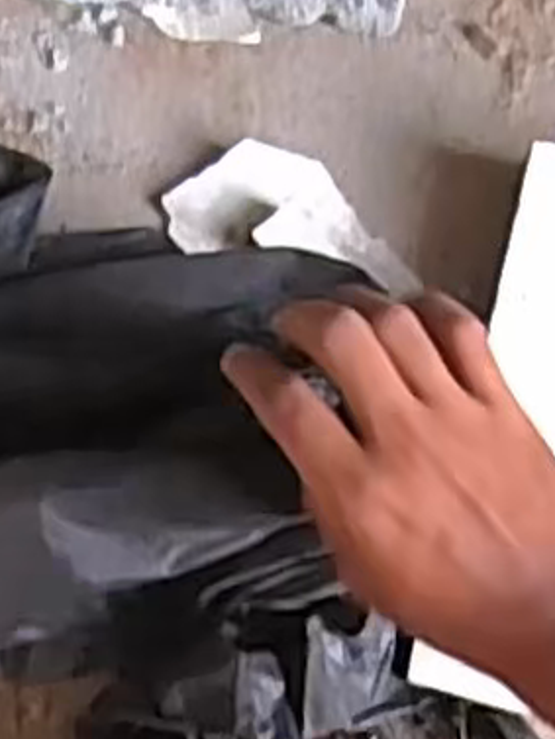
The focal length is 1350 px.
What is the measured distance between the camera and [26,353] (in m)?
0.598

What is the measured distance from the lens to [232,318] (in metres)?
0.599

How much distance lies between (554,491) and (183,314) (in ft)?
0.694

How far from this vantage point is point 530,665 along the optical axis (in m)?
0.416

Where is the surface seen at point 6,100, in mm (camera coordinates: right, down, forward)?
(-143, -142, 705)

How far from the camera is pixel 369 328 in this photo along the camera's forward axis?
0.444 m

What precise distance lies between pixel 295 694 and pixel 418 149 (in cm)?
30.0

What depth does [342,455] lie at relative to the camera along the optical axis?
0.433 metres

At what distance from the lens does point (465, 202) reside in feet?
2.255

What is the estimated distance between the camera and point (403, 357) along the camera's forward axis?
0.446 metres

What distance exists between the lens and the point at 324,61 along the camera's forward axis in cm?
71.7

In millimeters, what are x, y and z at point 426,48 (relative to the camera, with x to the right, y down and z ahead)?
(80, -172, 722)

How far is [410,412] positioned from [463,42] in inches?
13.63

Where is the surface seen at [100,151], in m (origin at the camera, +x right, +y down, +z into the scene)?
(-0.092, -0.113, 0.695)

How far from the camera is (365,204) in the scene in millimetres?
684
